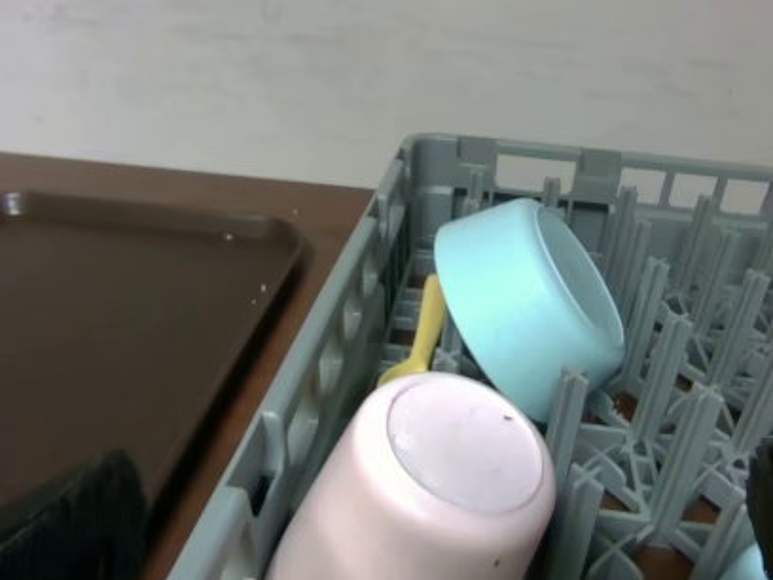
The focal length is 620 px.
Q1. Estimate how far from the lens the yellow spoon located at <429, 338> is. No need to be exact.
A1. About 33 centimeters.

